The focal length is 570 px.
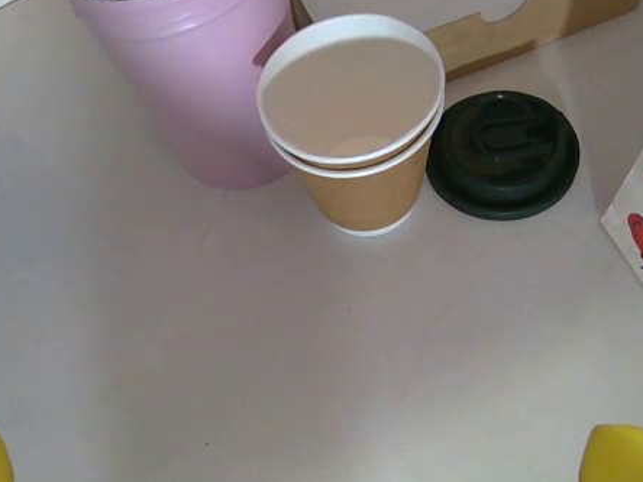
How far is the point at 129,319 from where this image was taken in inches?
13.75

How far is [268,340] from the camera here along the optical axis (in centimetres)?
32.9

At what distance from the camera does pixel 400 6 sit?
0.38 meters

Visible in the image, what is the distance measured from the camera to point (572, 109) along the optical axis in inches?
14.37

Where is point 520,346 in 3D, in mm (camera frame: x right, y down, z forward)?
(105, 56, 307)

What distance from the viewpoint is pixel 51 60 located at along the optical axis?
18.34 inches

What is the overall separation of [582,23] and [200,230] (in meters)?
0.28

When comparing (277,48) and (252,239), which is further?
(252,239)

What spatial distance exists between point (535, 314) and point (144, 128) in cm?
29.4

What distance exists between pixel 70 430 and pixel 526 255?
28.3 centimetres

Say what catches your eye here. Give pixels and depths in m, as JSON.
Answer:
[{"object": "loose black lid", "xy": [503, 154], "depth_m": 0.336}, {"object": "unlidded tan cup", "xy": [359, 116], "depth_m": 0.283}]

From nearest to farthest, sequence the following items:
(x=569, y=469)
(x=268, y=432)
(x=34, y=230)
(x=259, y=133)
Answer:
1. (x=569, y=469)
2. (x=268, y=432)
3. (x=259, y=133)
4. (x=34, y=230)

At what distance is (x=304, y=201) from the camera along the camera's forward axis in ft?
1.20

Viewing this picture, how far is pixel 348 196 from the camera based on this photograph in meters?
0.29

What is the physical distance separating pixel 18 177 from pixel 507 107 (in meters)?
0.35

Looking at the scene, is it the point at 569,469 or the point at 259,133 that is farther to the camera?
the point at 259,133

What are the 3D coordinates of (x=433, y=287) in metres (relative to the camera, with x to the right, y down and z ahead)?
(0.063, 0.026, 0.328)

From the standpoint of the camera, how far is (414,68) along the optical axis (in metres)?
0.28
